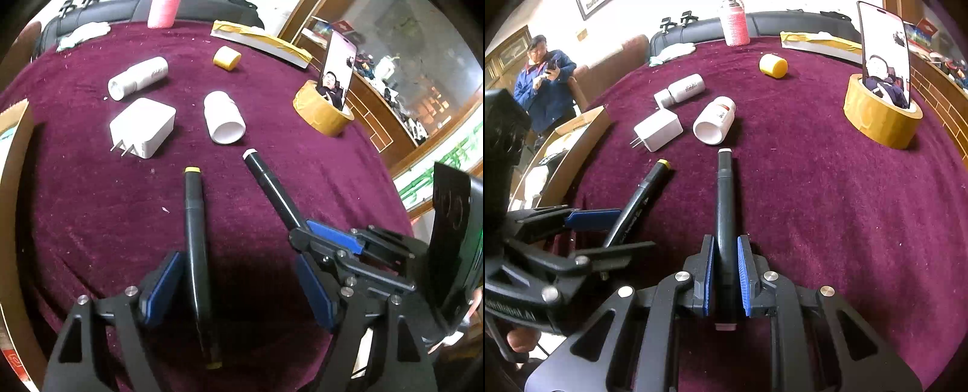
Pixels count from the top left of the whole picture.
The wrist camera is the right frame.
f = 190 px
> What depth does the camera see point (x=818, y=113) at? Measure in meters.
0.195
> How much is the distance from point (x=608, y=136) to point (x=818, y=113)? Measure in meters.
0.325
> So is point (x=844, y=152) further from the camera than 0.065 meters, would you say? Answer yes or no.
Yes
